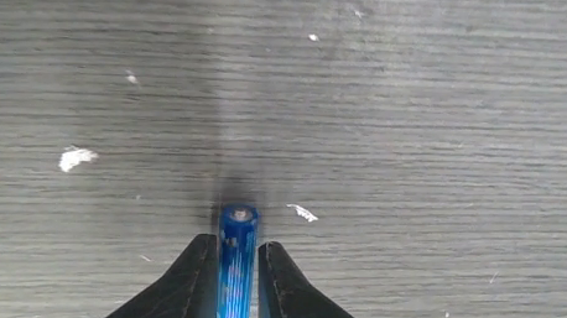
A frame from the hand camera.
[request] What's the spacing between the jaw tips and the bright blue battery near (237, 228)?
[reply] Approximately 0.007 m.
